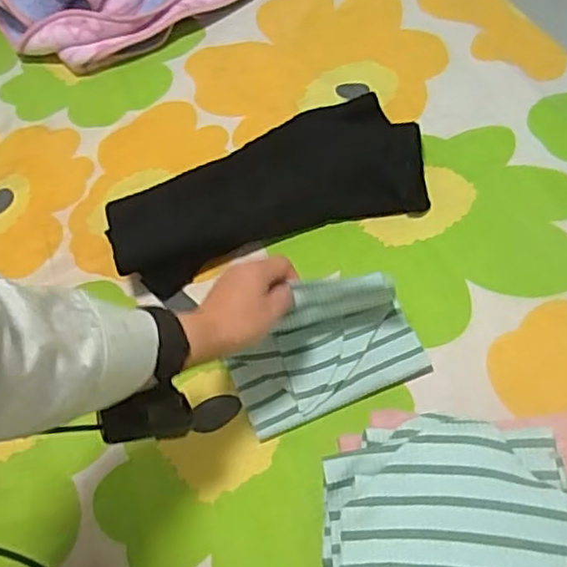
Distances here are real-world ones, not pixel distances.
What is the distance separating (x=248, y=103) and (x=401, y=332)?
0.38 m

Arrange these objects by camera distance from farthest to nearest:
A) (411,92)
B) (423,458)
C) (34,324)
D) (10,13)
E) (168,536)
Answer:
(10,13) > (411,92) > (168,536) > (423,458) > (34,324)

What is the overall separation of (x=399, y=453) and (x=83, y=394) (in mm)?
240

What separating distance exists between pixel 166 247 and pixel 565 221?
423 millimetres

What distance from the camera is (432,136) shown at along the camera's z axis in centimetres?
77.7

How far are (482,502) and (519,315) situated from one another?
221 mm

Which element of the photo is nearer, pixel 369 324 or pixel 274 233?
pixel 369 324

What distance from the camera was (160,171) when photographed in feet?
2.71

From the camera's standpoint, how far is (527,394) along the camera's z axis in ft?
1.98

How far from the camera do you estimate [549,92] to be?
793mm

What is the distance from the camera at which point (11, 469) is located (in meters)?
0.64

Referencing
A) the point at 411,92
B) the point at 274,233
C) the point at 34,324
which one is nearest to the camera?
the point at 34,324

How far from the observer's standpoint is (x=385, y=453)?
0.52 meters

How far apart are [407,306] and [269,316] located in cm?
17.7

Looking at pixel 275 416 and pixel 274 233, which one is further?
pixel 274 233

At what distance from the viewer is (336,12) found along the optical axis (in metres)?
0.93

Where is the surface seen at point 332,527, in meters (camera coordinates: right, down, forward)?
(0.038, 0.188, 0.518)

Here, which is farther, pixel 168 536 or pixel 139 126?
pixel 139 126

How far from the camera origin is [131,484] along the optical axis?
0.61m

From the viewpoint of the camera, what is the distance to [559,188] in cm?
71.1

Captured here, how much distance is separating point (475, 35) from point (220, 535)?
0.68m

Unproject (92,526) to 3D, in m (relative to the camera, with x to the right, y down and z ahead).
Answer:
(-0.169, 0.214, 0.601)

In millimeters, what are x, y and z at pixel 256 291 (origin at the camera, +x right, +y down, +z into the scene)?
(-22, 7, 549)
